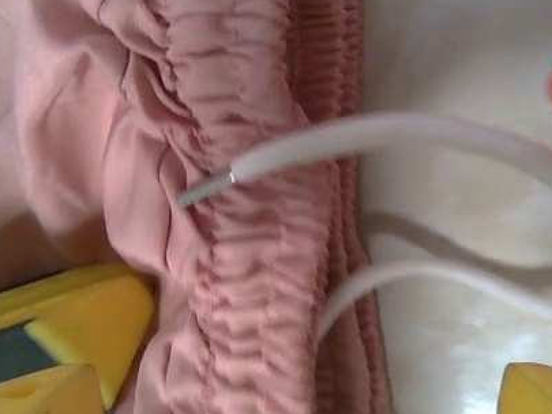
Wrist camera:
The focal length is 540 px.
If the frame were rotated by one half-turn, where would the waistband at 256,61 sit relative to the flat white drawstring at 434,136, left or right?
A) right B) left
A
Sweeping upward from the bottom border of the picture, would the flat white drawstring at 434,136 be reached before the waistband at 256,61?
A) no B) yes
B
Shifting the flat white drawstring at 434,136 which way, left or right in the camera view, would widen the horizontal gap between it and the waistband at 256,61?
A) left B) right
B
